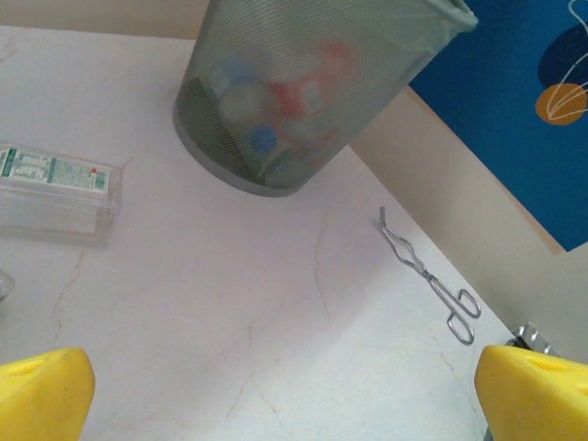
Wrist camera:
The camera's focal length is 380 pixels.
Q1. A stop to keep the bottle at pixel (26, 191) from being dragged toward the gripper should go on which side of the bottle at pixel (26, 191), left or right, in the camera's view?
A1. right

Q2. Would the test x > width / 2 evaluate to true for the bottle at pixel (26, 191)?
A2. no

